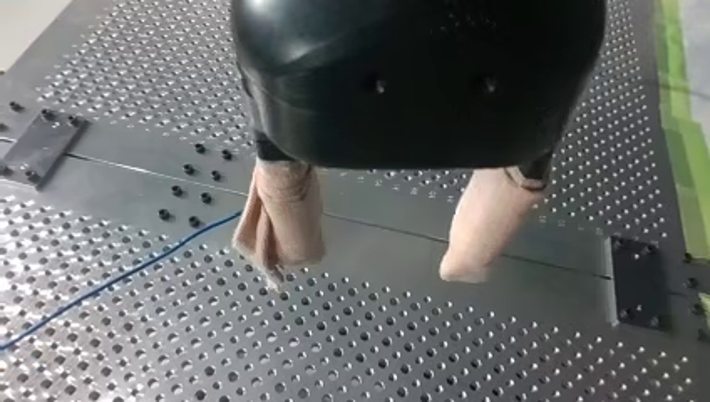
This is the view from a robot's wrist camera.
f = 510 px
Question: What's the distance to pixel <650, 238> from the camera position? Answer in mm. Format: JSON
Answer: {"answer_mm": 542}

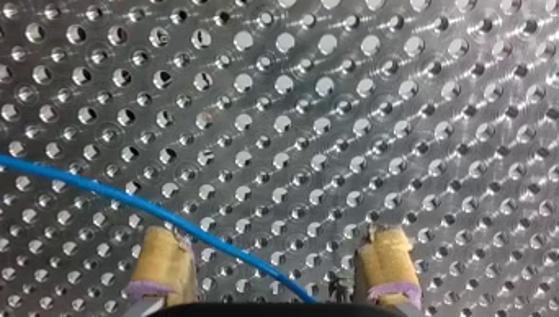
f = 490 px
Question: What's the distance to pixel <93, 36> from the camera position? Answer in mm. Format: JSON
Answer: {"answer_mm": 235}

